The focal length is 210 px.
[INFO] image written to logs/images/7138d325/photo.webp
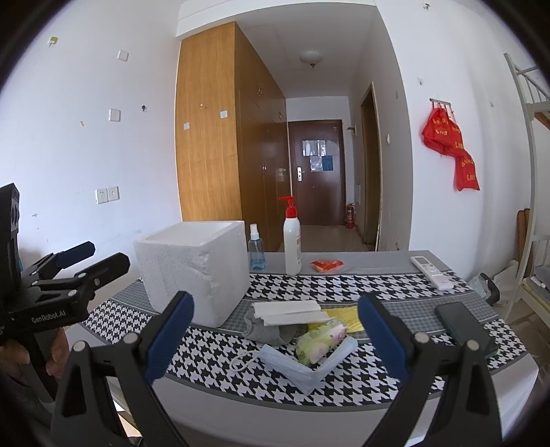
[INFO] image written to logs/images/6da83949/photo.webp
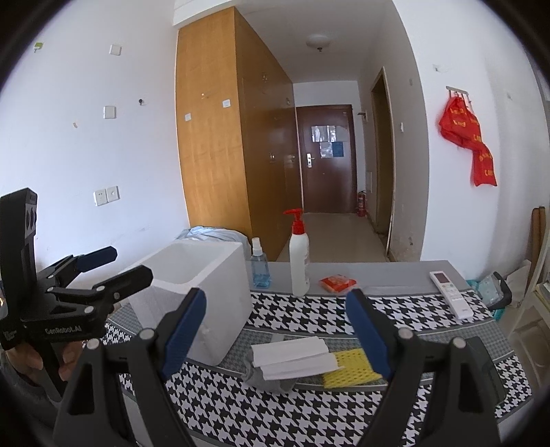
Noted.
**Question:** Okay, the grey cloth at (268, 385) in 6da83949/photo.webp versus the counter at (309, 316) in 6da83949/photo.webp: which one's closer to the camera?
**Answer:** The grey cloth.

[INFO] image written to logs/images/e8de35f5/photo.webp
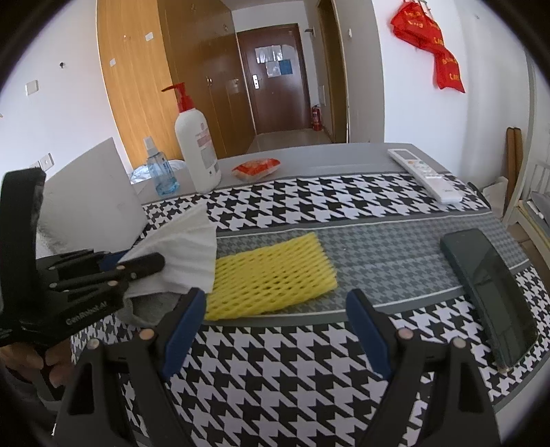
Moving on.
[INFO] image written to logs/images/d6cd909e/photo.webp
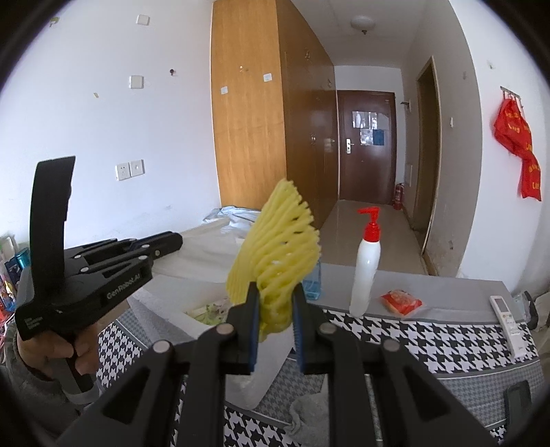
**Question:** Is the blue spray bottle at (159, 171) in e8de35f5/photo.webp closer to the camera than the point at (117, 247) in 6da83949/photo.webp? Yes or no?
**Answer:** Yes.

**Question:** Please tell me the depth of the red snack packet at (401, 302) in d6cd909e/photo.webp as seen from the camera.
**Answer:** 32.2 centimetres.

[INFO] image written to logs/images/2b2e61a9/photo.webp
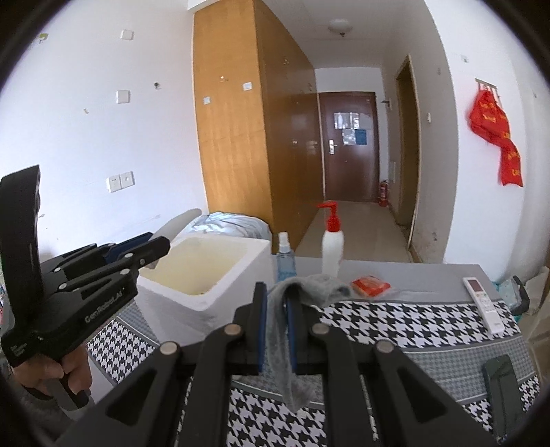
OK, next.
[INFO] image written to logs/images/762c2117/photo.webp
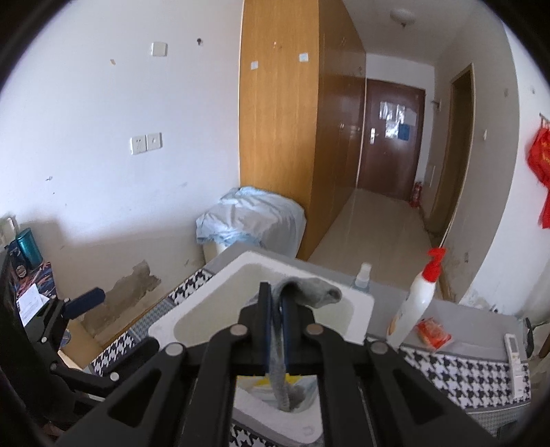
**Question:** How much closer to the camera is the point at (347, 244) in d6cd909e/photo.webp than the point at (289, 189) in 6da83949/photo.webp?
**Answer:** 72.7 centimetres.

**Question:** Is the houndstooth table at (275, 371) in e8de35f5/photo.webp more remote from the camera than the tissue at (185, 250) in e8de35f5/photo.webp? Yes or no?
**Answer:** No.

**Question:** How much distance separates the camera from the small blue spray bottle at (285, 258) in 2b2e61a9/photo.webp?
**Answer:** 42.8 centimetres.

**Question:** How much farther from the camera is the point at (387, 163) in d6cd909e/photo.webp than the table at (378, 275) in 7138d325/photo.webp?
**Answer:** 253.2 centimetres.

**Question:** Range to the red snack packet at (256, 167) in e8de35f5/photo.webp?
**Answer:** 32.1 centimetres.

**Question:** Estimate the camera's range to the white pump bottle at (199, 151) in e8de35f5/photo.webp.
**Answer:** 29.1 centimetres.

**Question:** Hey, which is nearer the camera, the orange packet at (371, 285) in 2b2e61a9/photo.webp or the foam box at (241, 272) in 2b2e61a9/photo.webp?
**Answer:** The foam box.

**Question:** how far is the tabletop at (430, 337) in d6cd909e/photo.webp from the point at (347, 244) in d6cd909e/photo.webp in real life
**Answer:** 189.7 centimetres.

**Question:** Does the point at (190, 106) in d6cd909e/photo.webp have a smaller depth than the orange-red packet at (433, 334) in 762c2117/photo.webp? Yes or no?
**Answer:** No.

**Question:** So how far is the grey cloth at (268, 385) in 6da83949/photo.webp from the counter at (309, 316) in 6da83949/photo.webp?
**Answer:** 18.2 centimetres.

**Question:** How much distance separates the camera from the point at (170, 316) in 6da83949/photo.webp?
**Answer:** 8.1 centimetres.

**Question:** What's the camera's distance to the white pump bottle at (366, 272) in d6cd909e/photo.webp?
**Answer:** 29.7 centimetres.

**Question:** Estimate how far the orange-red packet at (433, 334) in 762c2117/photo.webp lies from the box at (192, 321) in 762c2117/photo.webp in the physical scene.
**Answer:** 39.7 centimetres.

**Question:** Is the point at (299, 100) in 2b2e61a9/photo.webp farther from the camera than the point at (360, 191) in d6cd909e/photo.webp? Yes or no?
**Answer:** No.

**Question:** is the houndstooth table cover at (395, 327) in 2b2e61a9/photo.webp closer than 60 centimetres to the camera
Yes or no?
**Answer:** Yes.

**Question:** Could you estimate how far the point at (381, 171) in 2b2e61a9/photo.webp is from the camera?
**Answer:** 315.0 centimetres.

